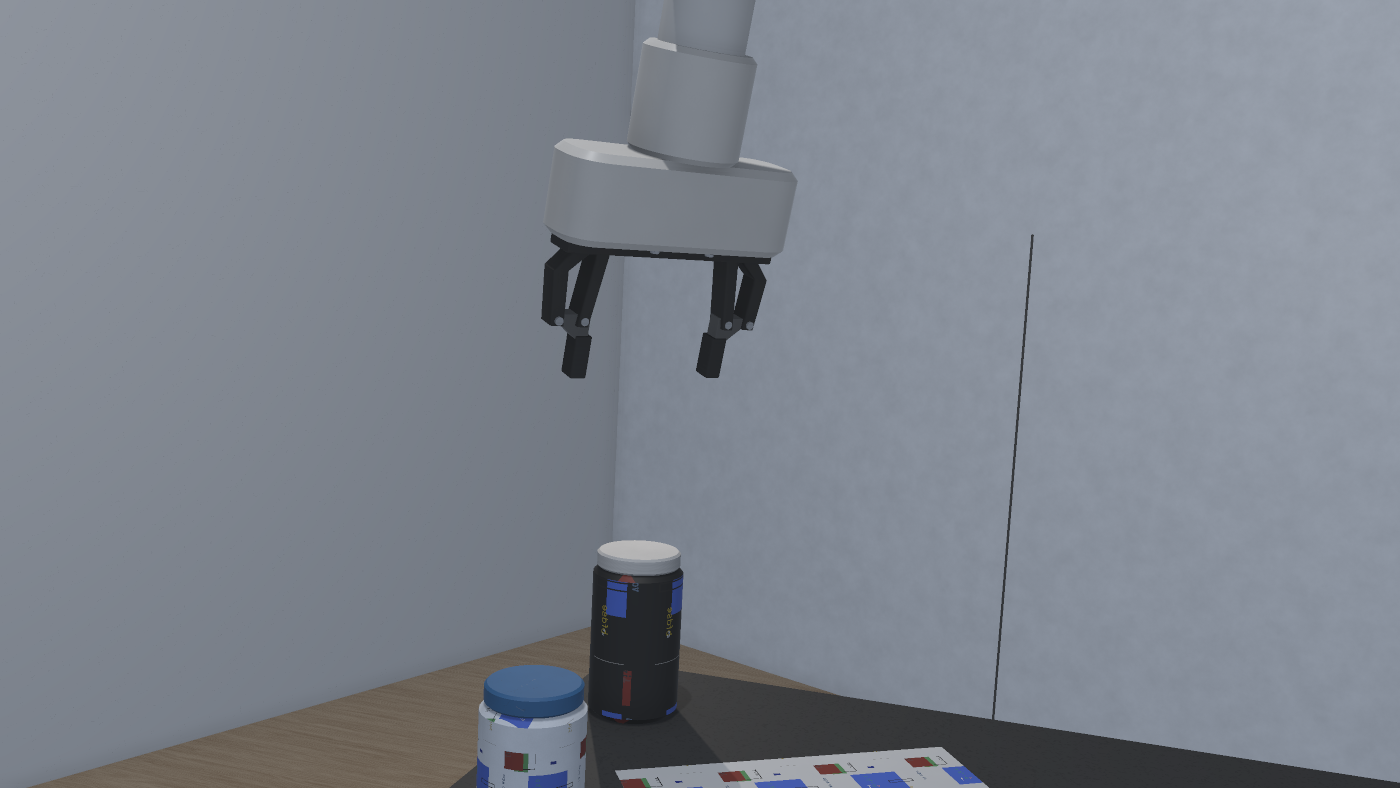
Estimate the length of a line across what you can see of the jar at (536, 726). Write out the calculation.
Physical size ≈ 7.6 cm
Edges: (478, 725), (586, 728)
Size in the image = sqrt((586 - 478)^2 + (728 - 725)^2) = 108 px
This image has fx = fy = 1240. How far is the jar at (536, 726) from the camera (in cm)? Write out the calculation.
Depth = focal length * physical size / size in the image = 1240 * 7.6 / 108 = 87.3 cm
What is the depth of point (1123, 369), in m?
3.191
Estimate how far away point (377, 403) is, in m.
3.576
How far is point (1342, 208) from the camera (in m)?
2.842
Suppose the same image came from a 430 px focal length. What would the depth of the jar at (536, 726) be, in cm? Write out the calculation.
Depth = focal length * physical size / size in the image = 430 * 7.6 / 108 = 30.3 cm
